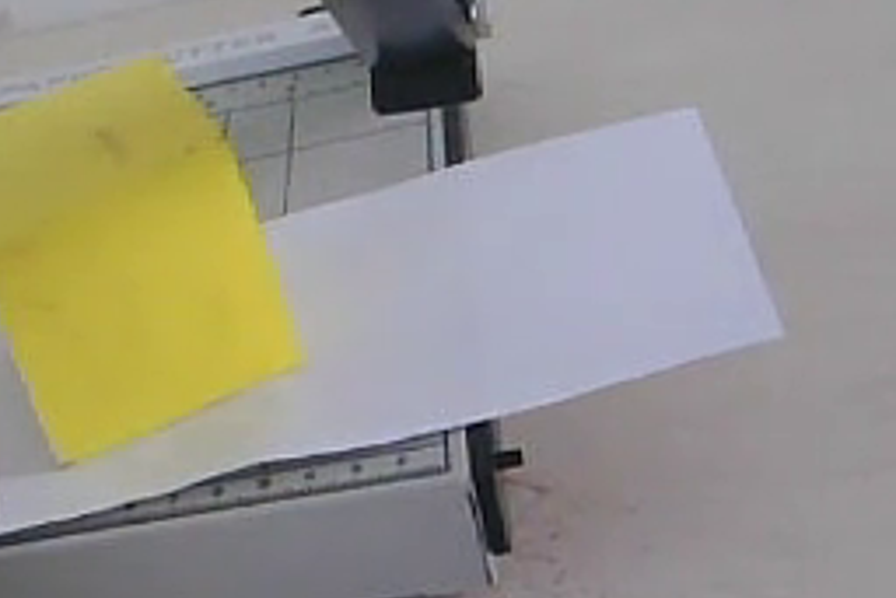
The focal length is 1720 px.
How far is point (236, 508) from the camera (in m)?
0.364
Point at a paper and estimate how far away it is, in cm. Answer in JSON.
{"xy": [99, 204], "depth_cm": 36.2}
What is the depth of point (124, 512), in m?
0.372
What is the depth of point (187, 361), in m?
0.386
